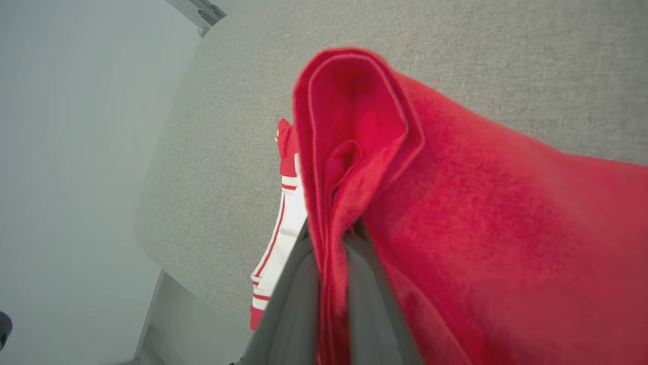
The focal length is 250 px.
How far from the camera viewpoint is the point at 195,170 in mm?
367

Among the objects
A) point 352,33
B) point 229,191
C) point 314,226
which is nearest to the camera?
point 314,226

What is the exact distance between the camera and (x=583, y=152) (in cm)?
13.0

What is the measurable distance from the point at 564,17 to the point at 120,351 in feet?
4.146

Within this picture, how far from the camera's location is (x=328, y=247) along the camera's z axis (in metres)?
0.079

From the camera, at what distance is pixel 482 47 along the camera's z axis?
17.8 cm

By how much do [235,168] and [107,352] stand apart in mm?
941

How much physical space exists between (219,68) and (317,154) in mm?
411

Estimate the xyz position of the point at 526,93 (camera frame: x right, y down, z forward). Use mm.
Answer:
(129, -55, 154)

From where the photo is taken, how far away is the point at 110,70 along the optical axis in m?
0.704

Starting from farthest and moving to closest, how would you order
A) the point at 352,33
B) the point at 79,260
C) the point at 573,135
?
1. the point at 79,260
2. the point at 352,33
3. the point at 573,135

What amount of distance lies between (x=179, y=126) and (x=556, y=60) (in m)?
0.502

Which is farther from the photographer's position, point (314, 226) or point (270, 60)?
point (270, 60)

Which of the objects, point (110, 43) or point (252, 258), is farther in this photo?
point (110, 43)

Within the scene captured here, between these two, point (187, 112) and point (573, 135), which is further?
point (187, 112)

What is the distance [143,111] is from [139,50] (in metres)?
0.185

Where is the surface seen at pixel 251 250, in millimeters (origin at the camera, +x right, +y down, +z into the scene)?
(-76, 74, 264)

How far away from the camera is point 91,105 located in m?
0.677

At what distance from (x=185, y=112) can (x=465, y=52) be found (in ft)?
1.469

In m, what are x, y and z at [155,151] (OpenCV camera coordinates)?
(-0.334, -0.059, 0.491)

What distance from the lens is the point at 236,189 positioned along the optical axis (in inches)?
11.72

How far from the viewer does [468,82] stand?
0.176 metres

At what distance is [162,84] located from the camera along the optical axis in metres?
0.824
